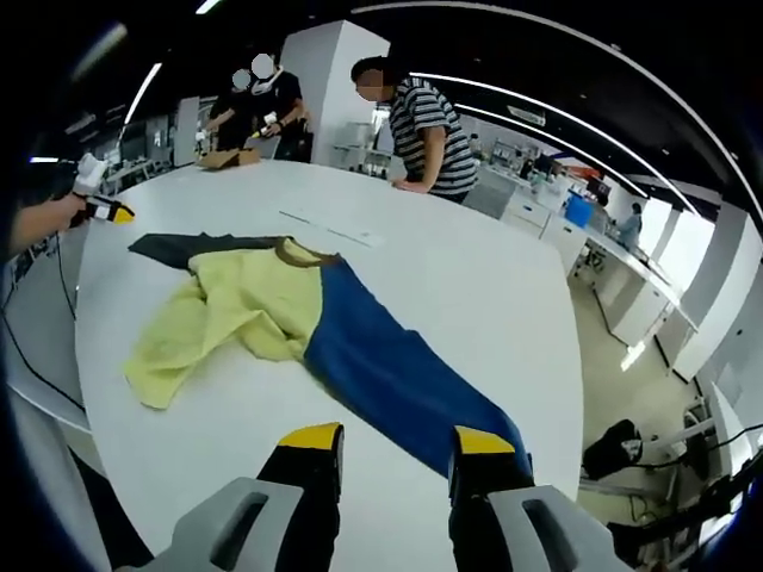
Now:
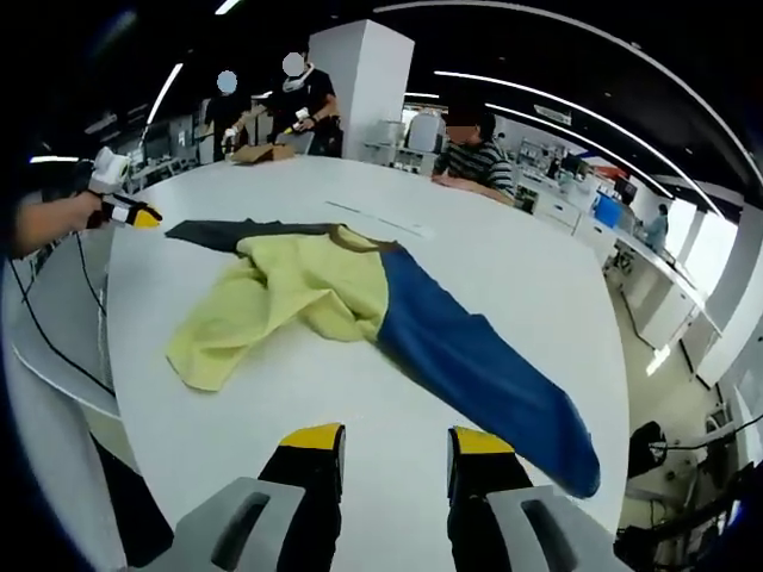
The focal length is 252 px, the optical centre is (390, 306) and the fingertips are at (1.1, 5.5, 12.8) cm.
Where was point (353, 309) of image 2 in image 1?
[284, 328]
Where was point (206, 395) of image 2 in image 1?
[158, 412]
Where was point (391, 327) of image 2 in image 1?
[318, 346]
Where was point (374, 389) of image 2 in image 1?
[299, 408]
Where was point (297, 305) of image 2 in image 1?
[232, 326]
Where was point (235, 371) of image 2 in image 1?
[180, 390]
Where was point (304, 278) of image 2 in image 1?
[241, 297]
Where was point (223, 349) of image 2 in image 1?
[169, 370]
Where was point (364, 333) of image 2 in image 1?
[292, 352]
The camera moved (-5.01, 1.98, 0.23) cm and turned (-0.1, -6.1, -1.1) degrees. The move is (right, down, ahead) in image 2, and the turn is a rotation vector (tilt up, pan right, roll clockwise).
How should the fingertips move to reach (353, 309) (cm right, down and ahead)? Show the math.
In image 1: (284, 328)
Lens distortion: too large to triangulate
Depth: about 27.6 cm
Right of the camera = (x - centre x) * depth / focal length = (353 - 390) * 27.6 / 252 = -4.1 cm
Down from the camera = (y - centre y) * depth / focal length = (309 - 306) * 27.6 / 252 = 0.3 cm
From the fingertips = (right, down, depth) - fingertips = (-4.1, 0.3, 27.6) - (1.1, 5.5, 12.8) = (-5.2, -5.2, 14.8) cm
Would closing now pinch that exact spot? no
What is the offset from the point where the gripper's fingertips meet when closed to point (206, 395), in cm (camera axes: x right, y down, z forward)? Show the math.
In image 1: (158, 412)
Lens distortion: too large to triangulate
Depth: about 17.7 cm
Right of the camera: about -17.0 cm
Down from the camera: about 8.2 cm
From the fingertips = (right, down, depth) - fingertips = (-17.0, 8.2, 17.7) - (1.1, 5.5, 12.8) = (-18.1, 2.7, 4.9) cm
Would closing now pinch that exact spot? no
